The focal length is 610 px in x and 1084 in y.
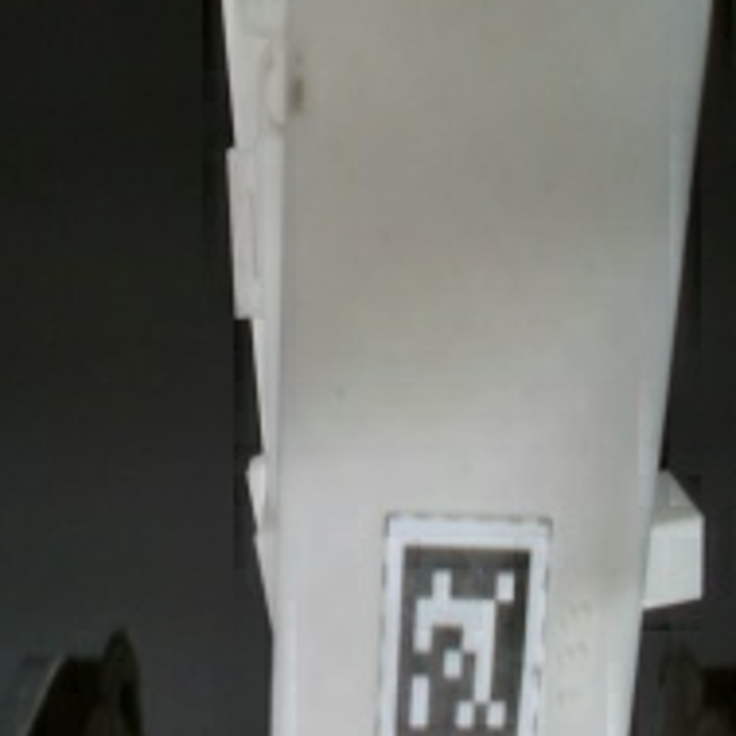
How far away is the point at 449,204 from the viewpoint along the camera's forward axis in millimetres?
90

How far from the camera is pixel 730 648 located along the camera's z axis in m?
0.290

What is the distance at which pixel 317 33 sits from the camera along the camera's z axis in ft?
0.275

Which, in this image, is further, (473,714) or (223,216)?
(223,216)

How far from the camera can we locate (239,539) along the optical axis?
10.58 inches

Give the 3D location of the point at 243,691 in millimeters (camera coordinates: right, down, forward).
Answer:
(-57, 83, 281)

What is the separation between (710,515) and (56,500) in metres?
0.290

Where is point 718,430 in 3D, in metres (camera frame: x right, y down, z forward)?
(0.154, 0.015, 0.273)

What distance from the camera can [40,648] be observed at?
0.276 metres

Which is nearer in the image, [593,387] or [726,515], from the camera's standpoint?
[593,387]

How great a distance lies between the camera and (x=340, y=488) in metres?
0.095

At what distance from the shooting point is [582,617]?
0.100m

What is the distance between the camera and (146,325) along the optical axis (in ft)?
0.838

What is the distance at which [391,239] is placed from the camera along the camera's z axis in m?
0.090

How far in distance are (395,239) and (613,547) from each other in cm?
4.5

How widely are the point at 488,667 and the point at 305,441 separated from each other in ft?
0.121

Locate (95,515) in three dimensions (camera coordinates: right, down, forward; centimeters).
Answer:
(-11.9, 3.6, 26.8)

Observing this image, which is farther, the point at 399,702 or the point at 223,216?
the point at 223,216

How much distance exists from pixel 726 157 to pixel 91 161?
10.14 inches

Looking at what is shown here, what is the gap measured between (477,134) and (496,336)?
0.017 m
